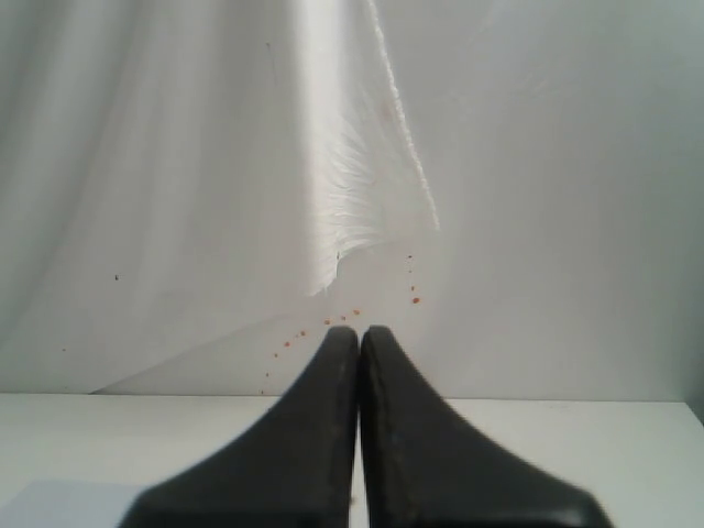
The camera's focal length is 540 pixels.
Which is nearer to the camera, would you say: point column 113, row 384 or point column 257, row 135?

point column 257, row 135

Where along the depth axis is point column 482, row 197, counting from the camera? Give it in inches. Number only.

25

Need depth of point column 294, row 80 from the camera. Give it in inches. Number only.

24

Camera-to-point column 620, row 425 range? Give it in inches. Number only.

25

